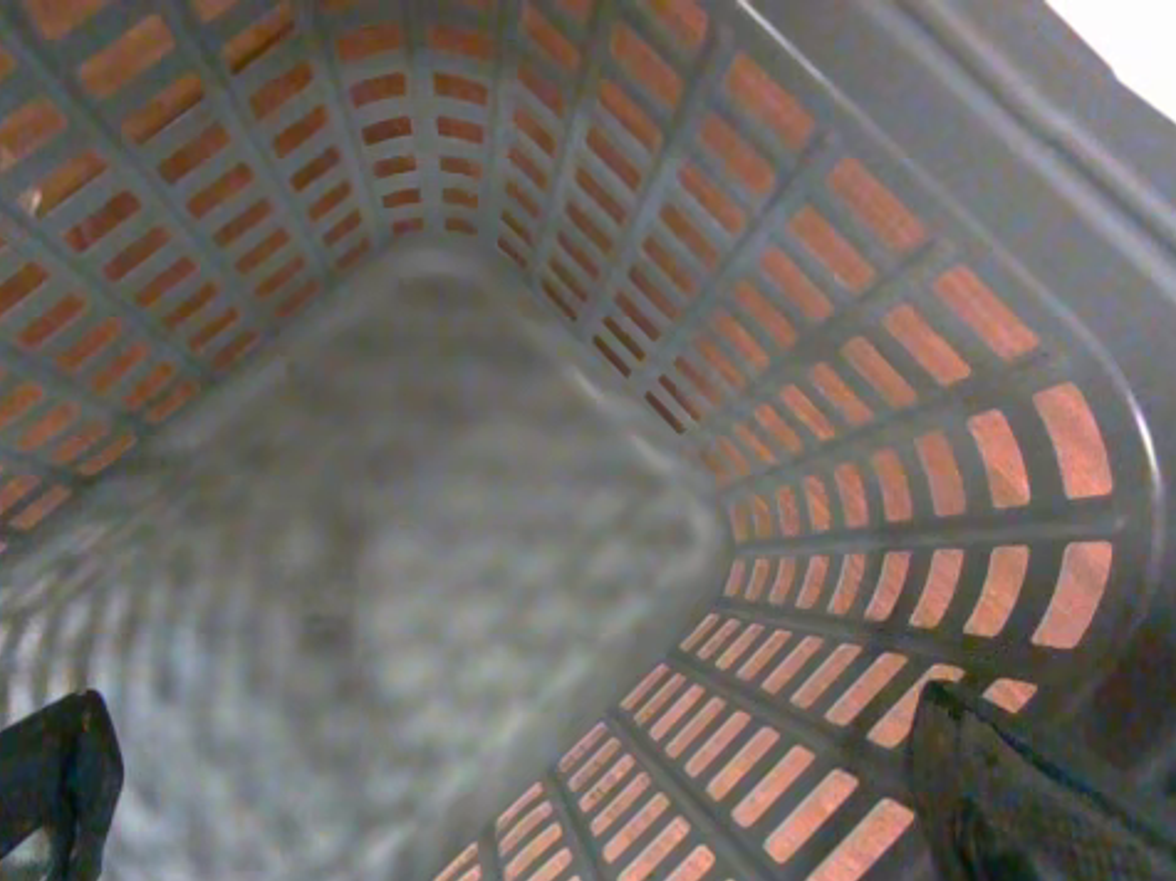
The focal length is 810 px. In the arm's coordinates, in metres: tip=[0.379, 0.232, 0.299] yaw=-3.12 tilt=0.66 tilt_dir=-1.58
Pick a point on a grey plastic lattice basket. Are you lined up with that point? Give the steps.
Grey plastic lattice basket: at (909, 293)
Where the gripper would land if it went straight down: (500, 642)
Gap right in the picture ≈ 0.097 m
Gap up in the picture ≈ 0.090 m
Picture right, in the arm's axes = (cos(yaw), sin(yaw)) = (cos(-3.12), sin(-3.12)) = (-1.000, -0.022)
Picture up, in the arm's axes = (-sin(yaw), cos(yaw)) = (0.022, -1.000)
Move = gap right × picture right + gap up × picture up = 0.097 × (-1.000, -0.022) + 0.090 × (0.022, -1.000) = (-0.095, -0.092) m
Target = tip + move = (0.379, 0.232) + (-0.095, -0.092) = (0.284, 0.140) m
Length of the move = √((-0.095)² + (-0.092)²) = 0.132 m
Lined up (within 0.02 m)? 0.132 ≥ 0.02, so no
